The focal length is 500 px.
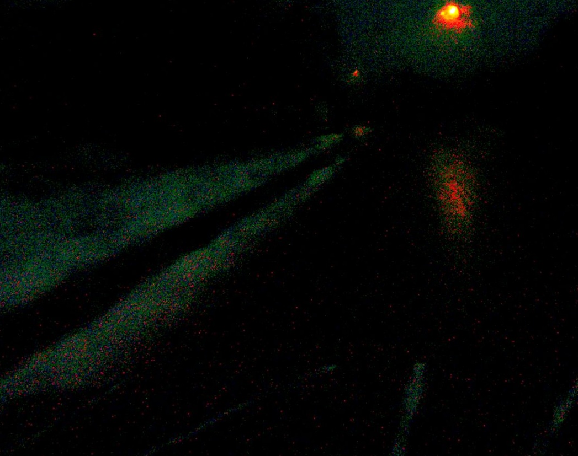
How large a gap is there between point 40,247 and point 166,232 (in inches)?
50.3

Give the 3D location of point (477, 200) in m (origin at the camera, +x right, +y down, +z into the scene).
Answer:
(3.21, -0.41, 8.32)

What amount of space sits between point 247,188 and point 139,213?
7.32 feet

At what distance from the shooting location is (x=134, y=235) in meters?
6.88

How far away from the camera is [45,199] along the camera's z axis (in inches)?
532

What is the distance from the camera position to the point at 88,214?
30.8 ft

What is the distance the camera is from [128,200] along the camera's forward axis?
10.5 meters

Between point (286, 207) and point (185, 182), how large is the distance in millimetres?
4017

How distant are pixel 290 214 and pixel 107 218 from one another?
2564 millimetres

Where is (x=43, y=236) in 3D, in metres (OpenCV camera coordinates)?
(-3.07, -0.02, 7.86)

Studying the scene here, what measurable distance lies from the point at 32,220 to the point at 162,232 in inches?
139

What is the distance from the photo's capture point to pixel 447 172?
11883 mm

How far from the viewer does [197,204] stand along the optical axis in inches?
346

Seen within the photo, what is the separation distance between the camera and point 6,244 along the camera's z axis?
7663 millimetres

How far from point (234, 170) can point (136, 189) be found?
213 cm

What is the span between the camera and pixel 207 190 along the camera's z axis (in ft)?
33.0

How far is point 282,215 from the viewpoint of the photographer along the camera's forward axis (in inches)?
308

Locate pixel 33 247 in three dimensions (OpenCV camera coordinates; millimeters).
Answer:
(-2765, 108, 6840)
